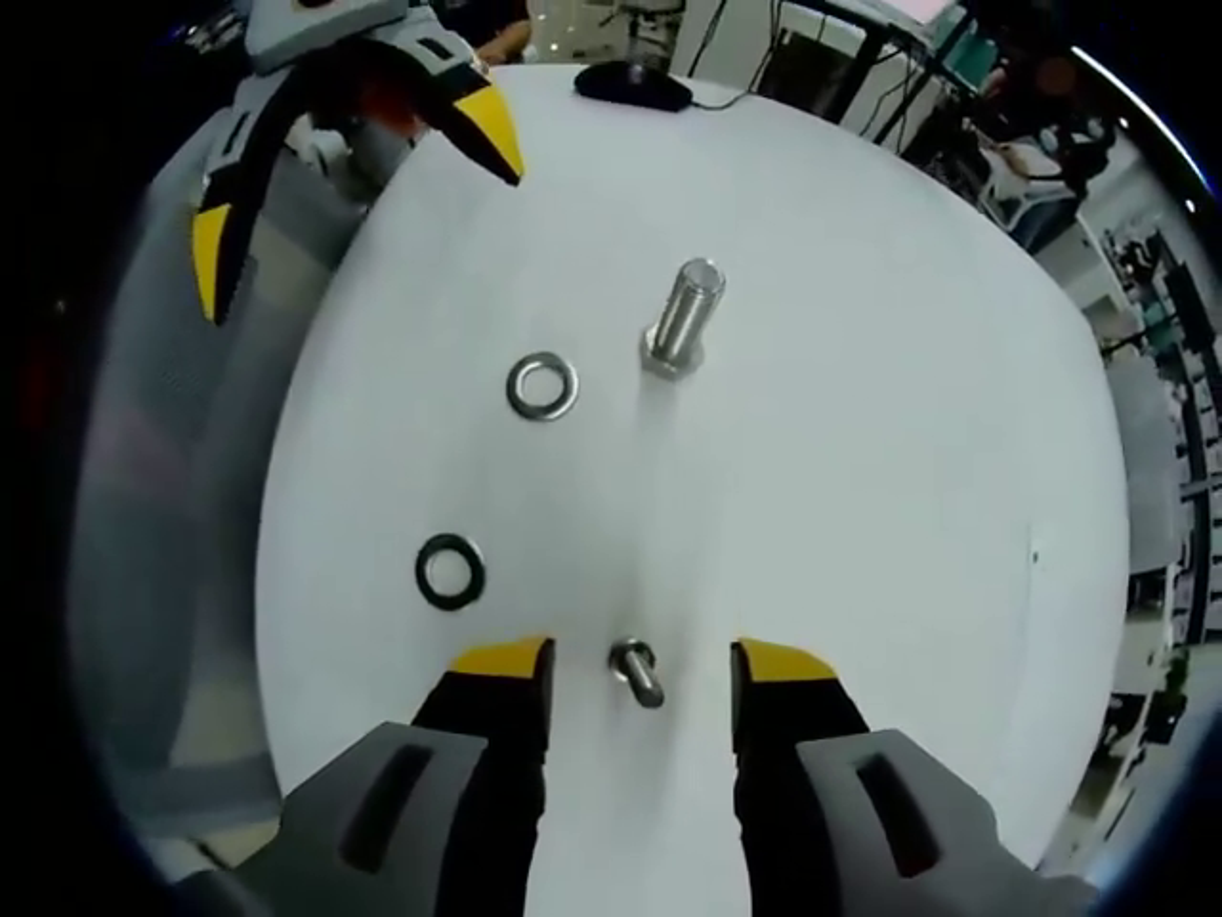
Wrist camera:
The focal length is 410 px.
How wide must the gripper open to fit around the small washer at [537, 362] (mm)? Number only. 35
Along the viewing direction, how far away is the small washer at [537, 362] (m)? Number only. 0.19
